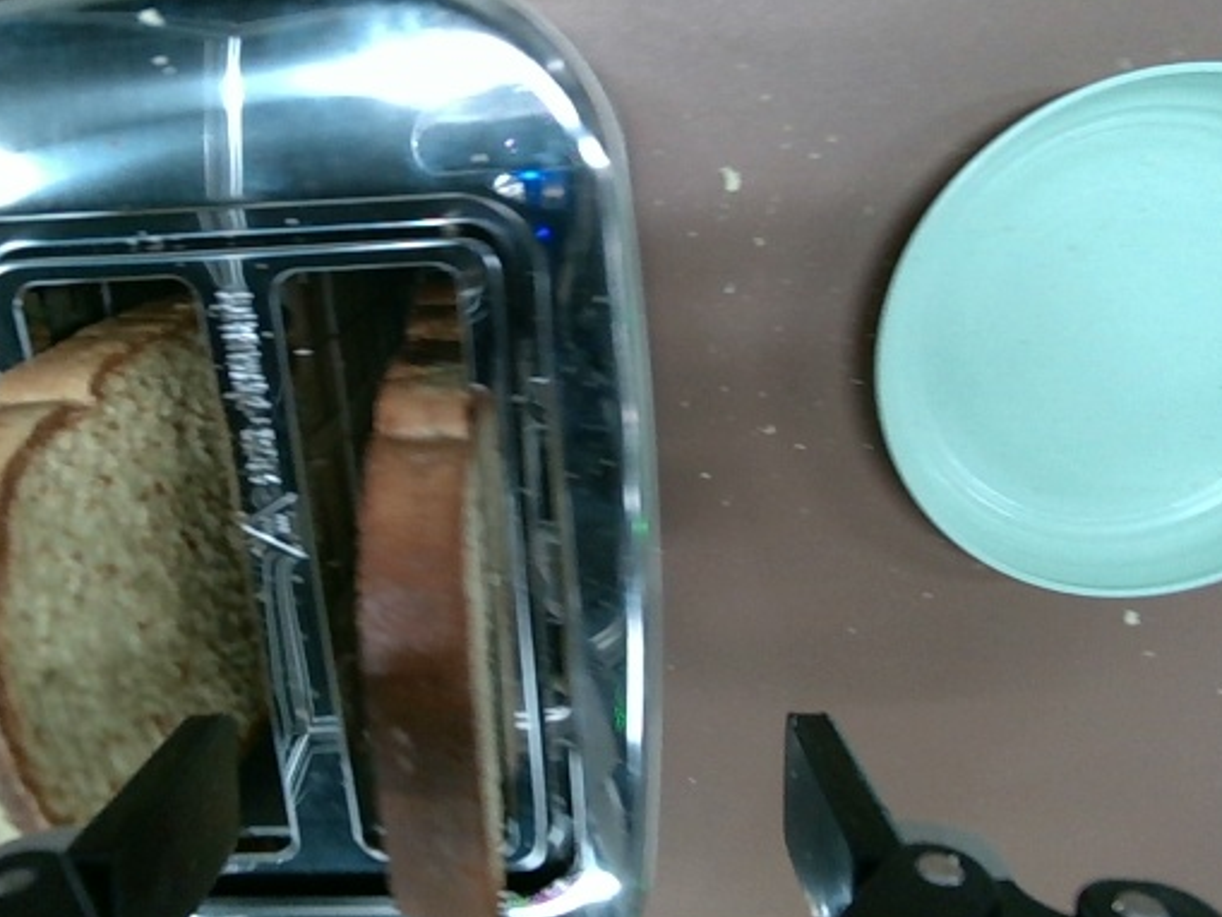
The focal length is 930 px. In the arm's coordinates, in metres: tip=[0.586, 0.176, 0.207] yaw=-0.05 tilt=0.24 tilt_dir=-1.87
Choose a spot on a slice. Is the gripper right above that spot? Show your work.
Slice: pixel (70, 594)
Spot straight below the gripper: (532, 622)
Error right in the image: about -0.081 m
Error up in the image: about 0.023 m
Image right, in the arm's axes = (cos(yaw), sin(yaw)) = (cos(-0.05), sin(-0.05)) = (0.999, -0.050)
Image up, in the arm's axes = (-sin(yaw), cos(yaw)) = (0.050, 0.999)
Move = error right * image right + error up * image up = -0.081 * (0.999, -0.050) + 0.023 * (0.050, 0.999) = (-0.080, 0.027) m
Goal = tip + move = (0.586, 0.176) + (-0.080, 0.027) = (0.506, 0.203) m
Distance to move = sqrt((-0.080)^2 + 0.027^2) = 0.084 m
Lined up (within 0.02 m)? 0.084 >= 0.02, so no
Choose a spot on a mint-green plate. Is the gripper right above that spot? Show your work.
Mint-green plate: pixel (1105, 330)
Spot straight below the gripper: (532, 622)
Error right in the image: about 0.201 m
Error up in the image: about 0.016 m
Image right, in the arm's axes = (cos(yaw), sin(yaw)) = (cos(-0.05), sin(-0.05)) = (0.999, -0.050)
Image up, in the arm's axes = (-sin(yaw), cos(yaw)) = (0.050, 0.999)
Move = error right * image right + error up * image up = 0.201 * (0.999, -0.050) + 0.016 * (0.050, 0.999) = (0.202, 0.006) m
Goal = tip + move = (0.586, 0.176) + (0.202, 0.006) = (0.788, 0.182) m
Distance to move = sqrt(0.202^2 + 0.006^2) = 0.202 m
Lined up (within 0.02 m)? 0.202 >= 0.02, so no
